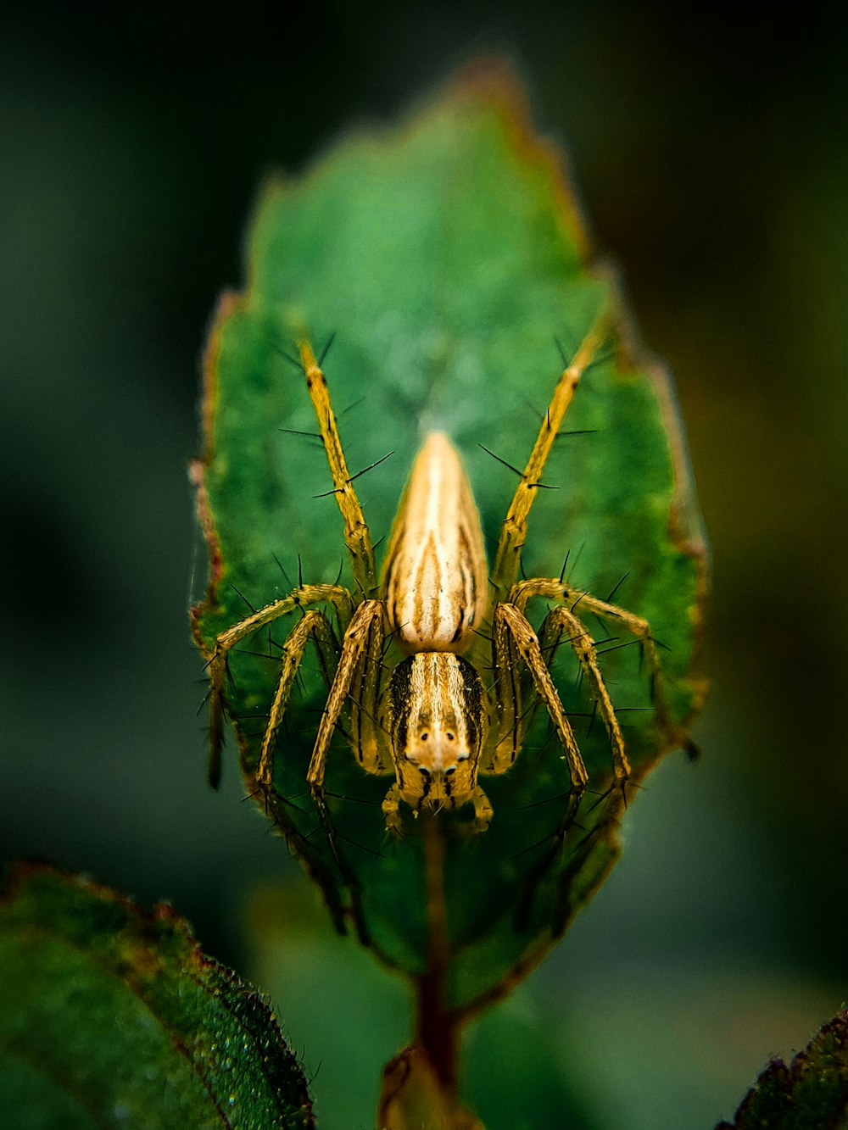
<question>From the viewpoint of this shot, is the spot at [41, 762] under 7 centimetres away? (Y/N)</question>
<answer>Y</answer>
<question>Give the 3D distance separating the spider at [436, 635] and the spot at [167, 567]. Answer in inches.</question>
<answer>I'd say 0.5 inches.</answer>
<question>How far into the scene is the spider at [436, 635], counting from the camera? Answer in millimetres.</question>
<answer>Depth: 35 millimetres.</answer>
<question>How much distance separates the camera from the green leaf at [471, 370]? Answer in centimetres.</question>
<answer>Roughly 3.4 centimetres from the viewpoint.</answer>
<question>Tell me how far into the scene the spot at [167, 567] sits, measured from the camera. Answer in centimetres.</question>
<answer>I'd say 4.4 centimetres.</answer>
